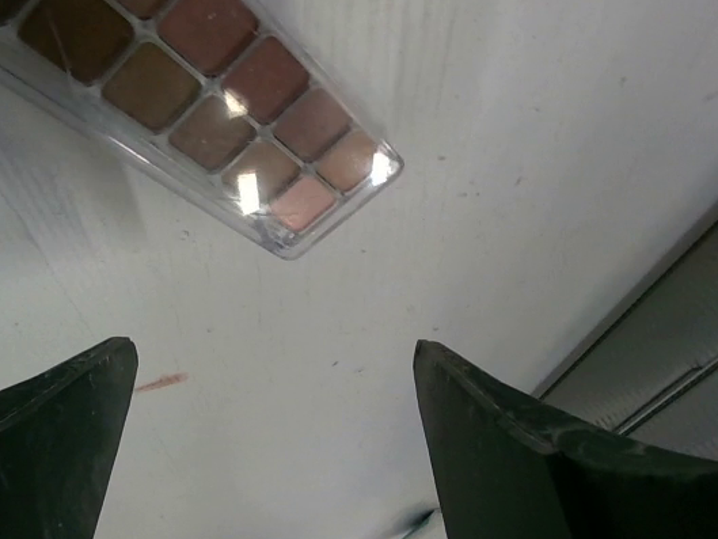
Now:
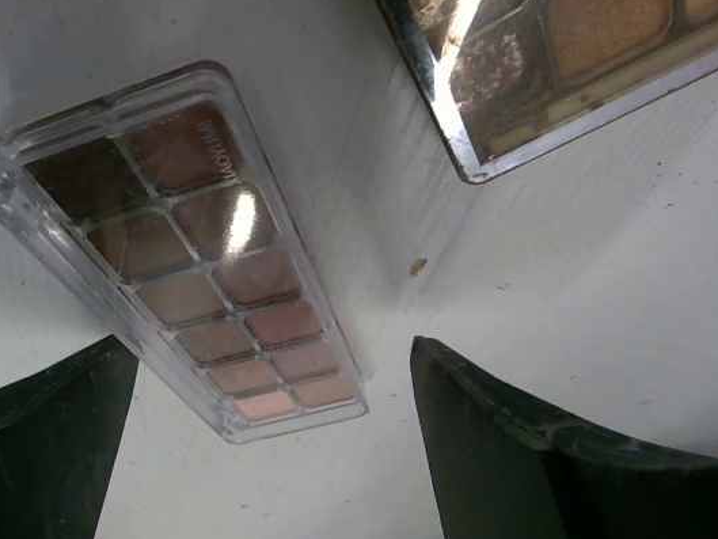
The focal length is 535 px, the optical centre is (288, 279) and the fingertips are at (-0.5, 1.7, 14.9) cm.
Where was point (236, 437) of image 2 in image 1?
[290, 252]
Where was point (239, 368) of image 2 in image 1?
[251, 160]
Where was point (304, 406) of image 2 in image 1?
[341, 191]
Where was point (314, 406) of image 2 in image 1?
[350, 188]
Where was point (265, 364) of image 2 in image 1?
[274, 146]
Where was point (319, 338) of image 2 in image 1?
[310, 86]
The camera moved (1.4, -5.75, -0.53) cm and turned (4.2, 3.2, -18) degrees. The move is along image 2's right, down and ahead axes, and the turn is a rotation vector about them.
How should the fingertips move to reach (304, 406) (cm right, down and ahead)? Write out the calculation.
Match in image 1: (341, 191)
Lens distortion: small
Corrected for the turn = (341, 191) rotated by (-4.2, -3.2, 18) degrees = (329, 246)
Shift in y = 246 - 406 = -160 px
Pixels from centre = 246 - 279 = -33 px
Depth = (focal length * move down - pixels from centre * move ahead) / shift = (535 * (-5.75) - (-33) * (-0.53)) / (-160) = (-3076.25 - 17.49) / (-160) = -3093.74 / (-160) = 19.3 cm
Right of the camera = (x - centre x) * depth / focal length = (304 - 288) * 19.3 / 535 = 0.6 cm
Down from the camera = (y - centre y) * depth / focal length = (406 - 279) * 19.3 / 535 = 4.6 cm
Offset = (right, down, depth) - fingertips = (0.6, 4.6, 19.3) - (-0.5, 1.7, 14.9) = (1.1, 2.9, 4.4) cm
Between the fingers? no
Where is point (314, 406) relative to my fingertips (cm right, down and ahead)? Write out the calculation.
Match in image 1: (350, 188)
Lens distortion: small
Corrected for the turn = (350, 188) rotated by (-4.2, -3.2, 18) degrees = (339, 246)
Shift in y = 246 - 406 = -160 px
Pixels from centre = 246 - 279 = -33 px
Depth = (focal length * move down - pixels from centre * move ahead) / shift = (535 * (-5.75) - (-33) * (-0.53)) / (-160) = (-3076.25 - 17.49) / (-160) = -3093.74 / (-160) = 19.3 cm
Right of the camera = (x - centre x) * depth / focal length = (314 - 288) * 19.3 / 535 = 0.9 cm
Down from the camera = (y - centre y) * depth / focal length = (406 - 279) * 19.3 / 535 = 4.6 cm
Offset = (right, down, depth) - fingertips = (0.9, 4.6, 19.3) - (-0.5, 1.7, 14.9) = (1.4, 2.9, 4.4) cm
Between the fingers? no
